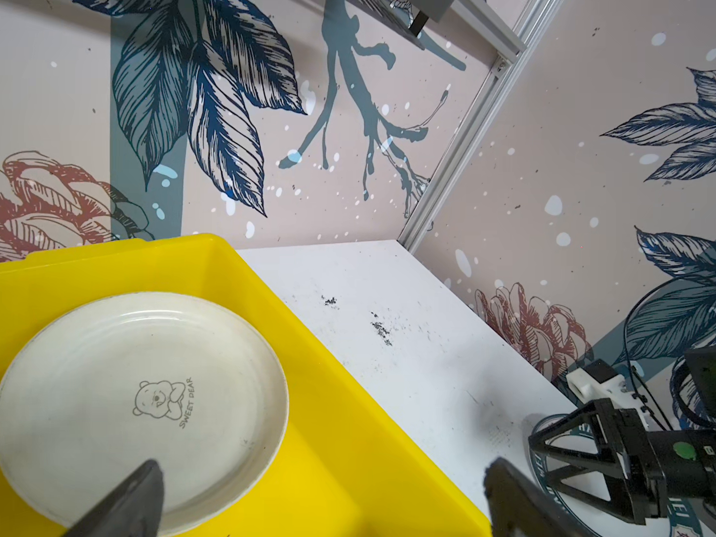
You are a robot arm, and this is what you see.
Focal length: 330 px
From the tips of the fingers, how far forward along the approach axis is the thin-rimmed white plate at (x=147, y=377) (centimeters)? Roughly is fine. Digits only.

16

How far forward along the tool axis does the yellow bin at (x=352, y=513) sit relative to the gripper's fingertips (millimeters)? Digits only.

117

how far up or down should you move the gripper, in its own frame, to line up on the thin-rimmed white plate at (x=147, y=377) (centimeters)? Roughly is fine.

down by 11

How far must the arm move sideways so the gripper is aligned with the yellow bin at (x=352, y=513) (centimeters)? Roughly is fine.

right by 3

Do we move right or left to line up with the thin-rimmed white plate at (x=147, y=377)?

left

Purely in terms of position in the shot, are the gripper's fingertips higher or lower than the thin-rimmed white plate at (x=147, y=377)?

lower

